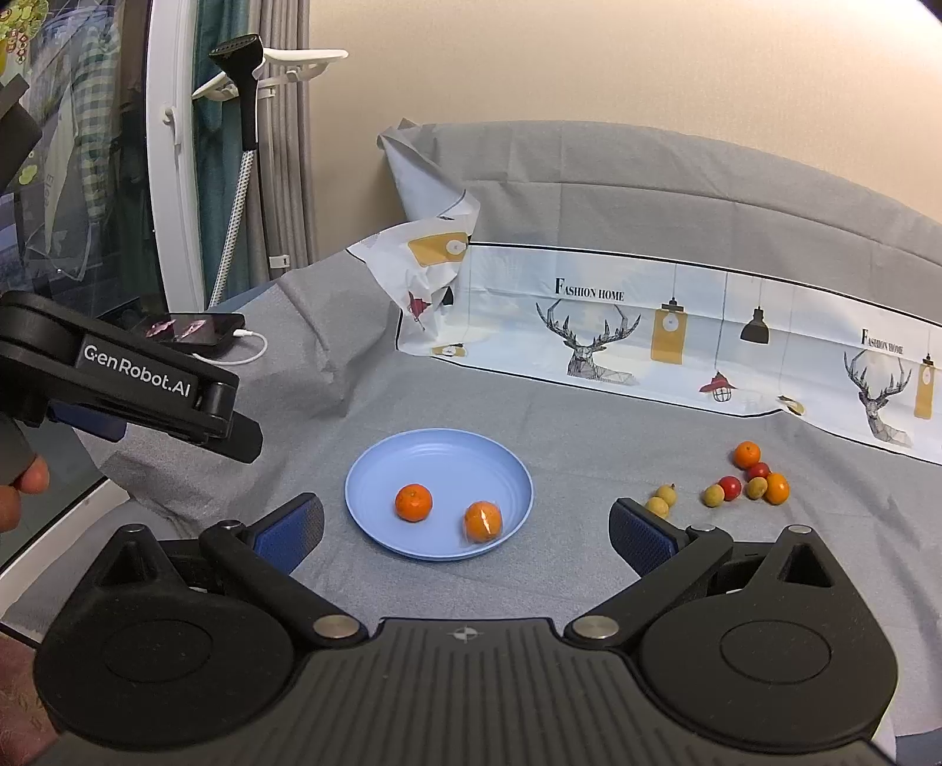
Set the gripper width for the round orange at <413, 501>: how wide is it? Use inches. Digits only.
1.5
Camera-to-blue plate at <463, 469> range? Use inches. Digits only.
19.7
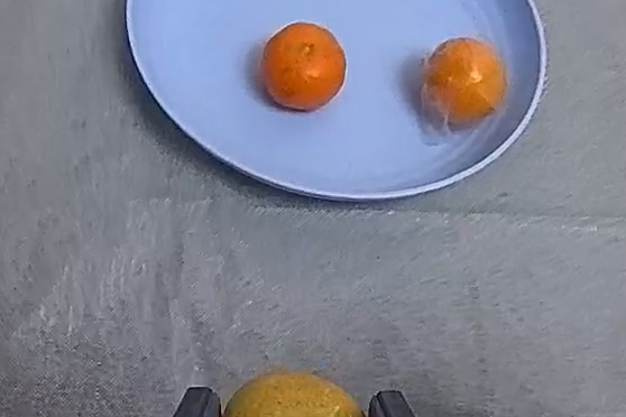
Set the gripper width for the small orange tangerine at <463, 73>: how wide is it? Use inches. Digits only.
1.5
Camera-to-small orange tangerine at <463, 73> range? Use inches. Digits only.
14.2
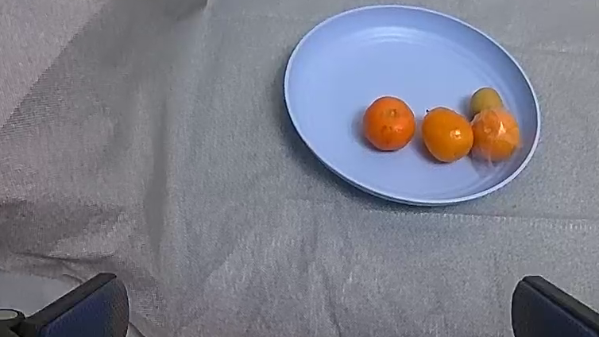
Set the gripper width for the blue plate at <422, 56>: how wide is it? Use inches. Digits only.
7.7
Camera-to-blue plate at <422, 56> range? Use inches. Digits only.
19.1
